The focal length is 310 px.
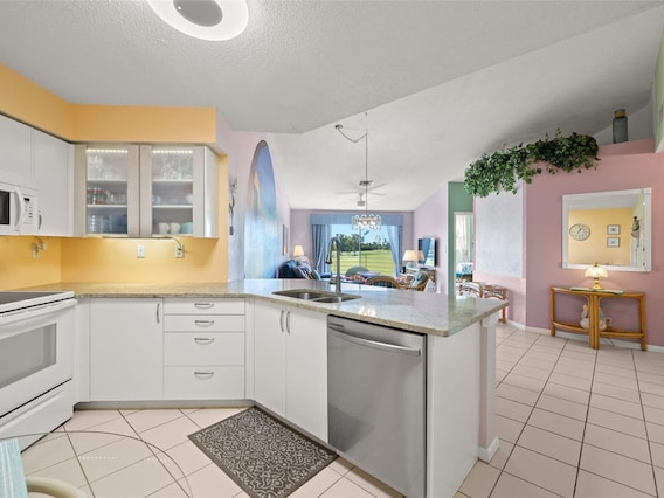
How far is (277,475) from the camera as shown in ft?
5.25

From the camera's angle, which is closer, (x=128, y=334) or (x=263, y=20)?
(x=263, y=20)

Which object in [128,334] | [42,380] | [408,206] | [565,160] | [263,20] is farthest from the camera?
[408,206]

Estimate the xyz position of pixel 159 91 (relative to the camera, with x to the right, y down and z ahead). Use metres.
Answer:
(-1.24, -1.13, 2.26)

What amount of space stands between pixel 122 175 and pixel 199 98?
867mm

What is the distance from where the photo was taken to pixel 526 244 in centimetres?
454

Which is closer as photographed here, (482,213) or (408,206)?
(482,213)

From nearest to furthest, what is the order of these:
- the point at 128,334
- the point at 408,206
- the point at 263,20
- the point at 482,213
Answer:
the point at 263,20 → the point at 128,334 → the point at 482,213 → the point at 408,206

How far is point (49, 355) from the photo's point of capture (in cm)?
191

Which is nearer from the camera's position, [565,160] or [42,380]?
[42,380]

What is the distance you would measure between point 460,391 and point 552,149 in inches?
162

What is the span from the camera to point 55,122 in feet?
7.52

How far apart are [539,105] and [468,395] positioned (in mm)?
4116

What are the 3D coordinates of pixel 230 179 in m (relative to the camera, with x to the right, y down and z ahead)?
(-0.96, -0.66, 2.97)

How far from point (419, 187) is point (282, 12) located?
6534 millimetres

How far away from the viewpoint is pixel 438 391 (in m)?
1.33

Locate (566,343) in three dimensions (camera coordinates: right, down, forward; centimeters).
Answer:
(296, 119, 395)

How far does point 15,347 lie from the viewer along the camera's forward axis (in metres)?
1.71

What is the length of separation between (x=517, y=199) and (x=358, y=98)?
361 cm

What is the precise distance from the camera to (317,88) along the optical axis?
7.22 ft

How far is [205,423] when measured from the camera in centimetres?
204

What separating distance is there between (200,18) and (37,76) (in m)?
1.42

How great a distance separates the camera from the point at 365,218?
20.7 feet
